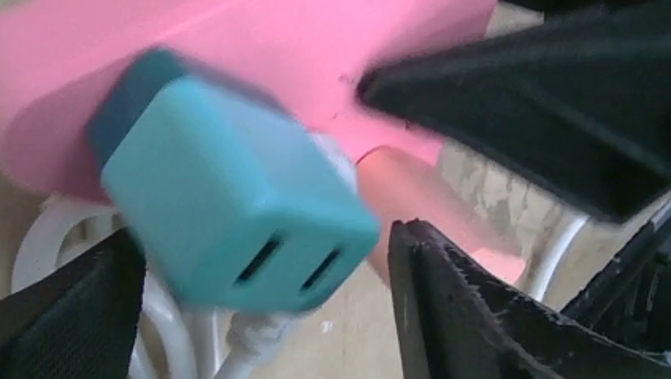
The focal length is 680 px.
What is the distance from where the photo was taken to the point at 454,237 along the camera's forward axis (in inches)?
7.03

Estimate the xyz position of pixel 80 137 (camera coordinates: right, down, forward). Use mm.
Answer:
(-49, -10, 129)

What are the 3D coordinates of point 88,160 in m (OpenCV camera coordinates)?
(-0.049, -0.006, 0.133)

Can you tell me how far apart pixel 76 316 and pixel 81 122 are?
0.039 m

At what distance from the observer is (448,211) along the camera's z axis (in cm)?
18.4

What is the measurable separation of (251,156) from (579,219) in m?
0.317

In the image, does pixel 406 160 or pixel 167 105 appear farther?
pixel 406 160

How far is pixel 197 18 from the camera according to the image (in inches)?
5.12

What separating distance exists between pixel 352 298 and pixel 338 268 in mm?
150

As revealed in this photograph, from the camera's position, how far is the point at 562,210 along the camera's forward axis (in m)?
0.401

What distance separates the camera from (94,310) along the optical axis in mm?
116

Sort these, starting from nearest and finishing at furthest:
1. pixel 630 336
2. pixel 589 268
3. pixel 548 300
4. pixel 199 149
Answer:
pixel 199 149 < pixel 548 300 < pixel 589 268 < pixel 630 336

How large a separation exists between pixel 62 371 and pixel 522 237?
303mm

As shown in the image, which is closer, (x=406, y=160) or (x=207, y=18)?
(x=207, y=18)

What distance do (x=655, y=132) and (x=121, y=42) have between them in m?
0.130

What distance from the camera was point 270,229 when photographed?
0.109m

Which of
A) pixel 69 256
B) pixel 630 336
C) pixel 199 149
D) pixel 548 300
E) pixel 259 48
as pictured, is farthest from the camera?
pixel 630 336

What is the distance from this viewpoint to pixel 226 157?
110 millimetres

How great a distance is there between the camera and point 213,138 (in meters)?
0.112

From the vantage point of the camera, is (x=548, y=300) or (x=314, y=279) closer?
(x=314, y=279)

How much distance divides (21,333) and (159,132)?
42 mm

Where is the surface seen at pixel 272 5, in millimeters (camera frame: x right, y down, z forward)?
(-13, -38, 138)

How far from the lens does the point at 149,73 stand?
12.2 centimetres
